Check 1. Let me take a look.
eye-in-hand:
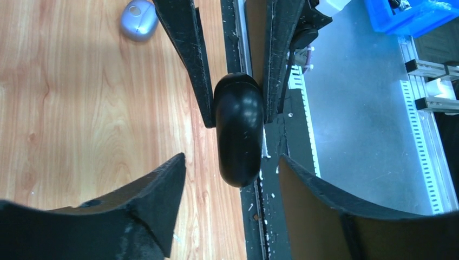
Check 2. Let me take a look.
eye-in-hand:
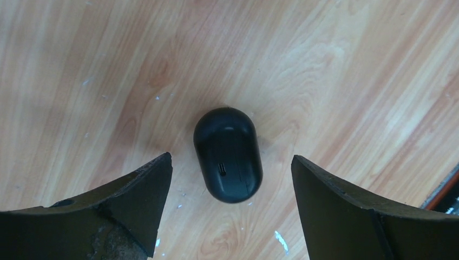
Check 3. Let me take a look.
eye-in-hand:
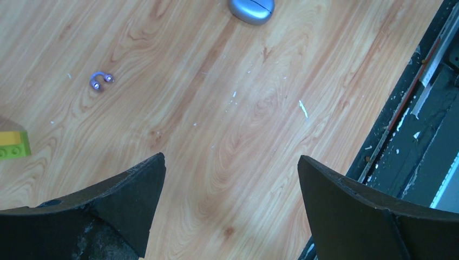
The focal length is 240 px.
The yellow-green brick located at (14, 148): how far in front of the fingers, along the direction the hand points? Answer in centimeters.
8.2 cm.
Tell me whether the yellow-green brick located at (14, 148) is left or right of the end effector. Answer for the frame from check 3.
Left.
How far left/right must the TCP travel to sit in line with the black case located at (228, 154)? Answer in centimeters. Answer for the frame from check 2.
0.2 cm to the left.
